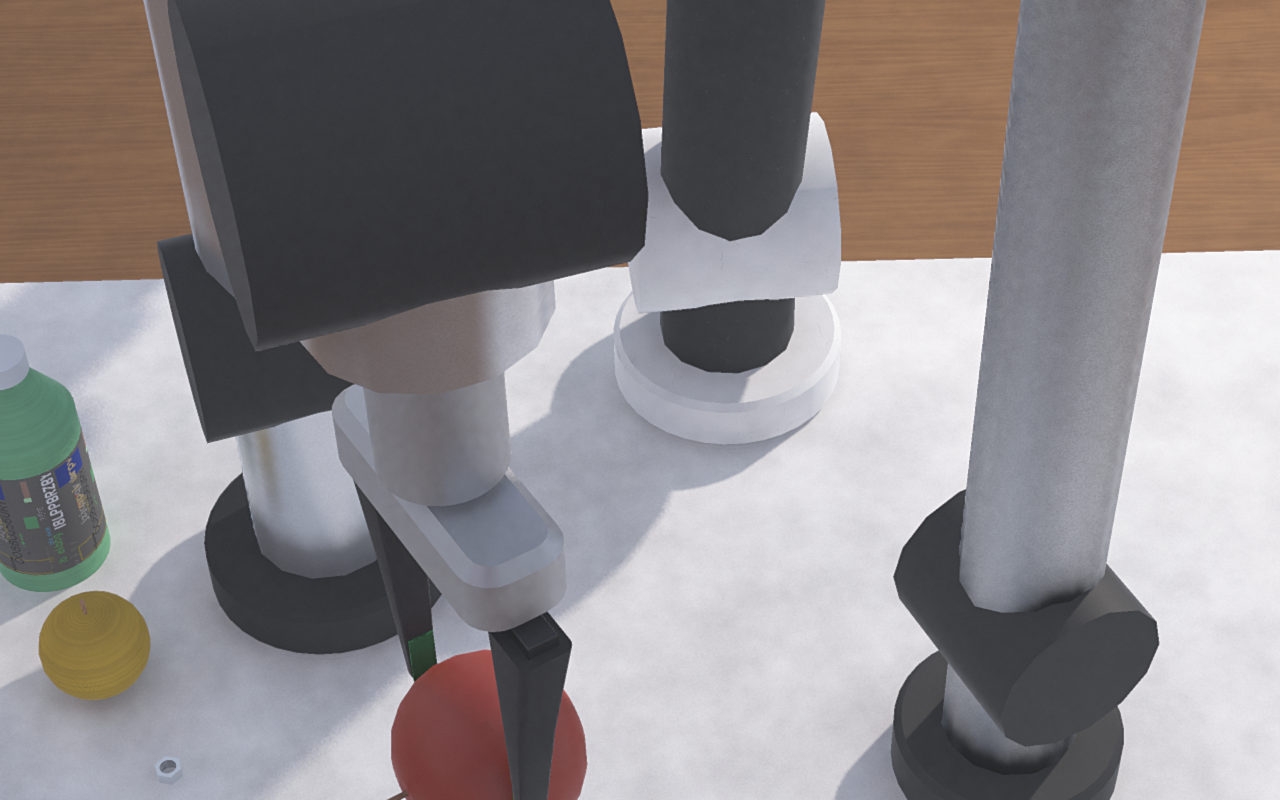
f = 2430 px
Distance of the nut at <168, 764> from the lens?
Relative to the camera, the nut at <168, 764> sits at a depth of 131 cm.
At what distance from the camera does the spot at pixel <328, 522> appear?
From the viewpoint of this photo, the spot at pixel <328, 522> is 132 cm away.
What is the depth value of the spot at pixel <845, 240>?
The distance between the lens and the spot at pixel <845, 240> is 254 cm.
